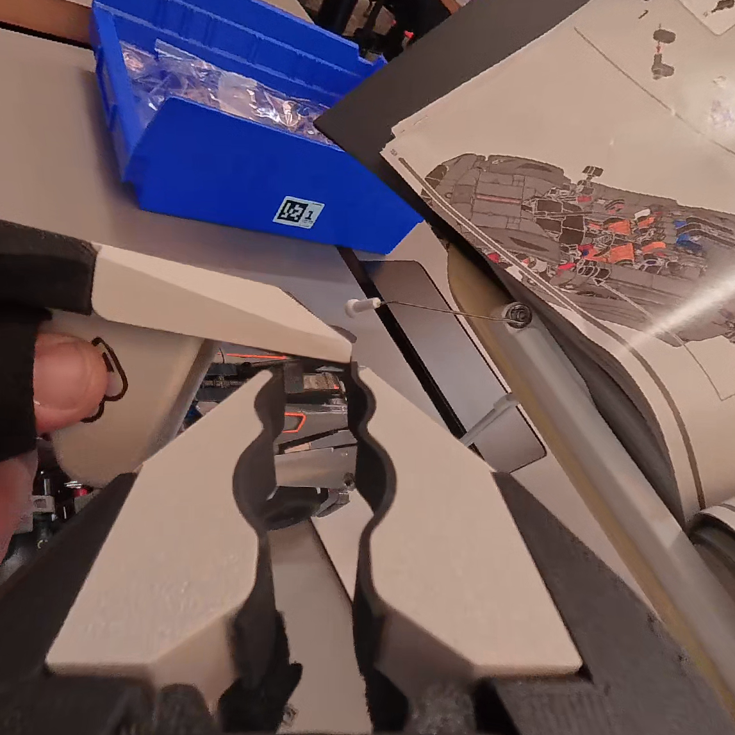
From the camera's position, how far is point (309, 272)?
48.8 centimetres

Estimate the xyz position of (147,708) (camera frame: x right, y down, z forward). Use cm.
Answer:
(-2.7, 4.1, 5.6)

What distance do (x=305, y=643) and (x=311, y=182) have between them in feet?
1.168

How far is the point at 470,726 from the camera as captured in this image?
55 millimetres

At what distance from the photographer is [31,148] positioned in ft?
1.278

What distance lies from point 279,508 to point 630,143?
0.253m

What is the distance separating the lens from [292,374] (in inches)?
10.89

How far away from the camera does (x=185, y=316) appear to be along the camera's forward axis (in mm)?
114

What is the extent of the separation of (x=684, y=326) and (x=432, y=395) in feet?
0.934

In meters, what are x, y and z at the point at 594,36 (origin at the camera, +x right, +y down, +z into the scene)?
(0.114, -0.170, 0.305)

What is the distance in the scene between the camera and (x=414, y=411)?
113 mm

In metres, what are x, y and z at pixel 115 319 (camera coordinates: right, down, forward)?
(-0.056, -0.010, 0.108)

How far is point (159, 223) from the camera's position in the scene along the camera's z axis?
1.370 feet

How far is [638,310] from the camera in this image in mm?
215

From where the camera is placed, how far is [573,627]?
68mm
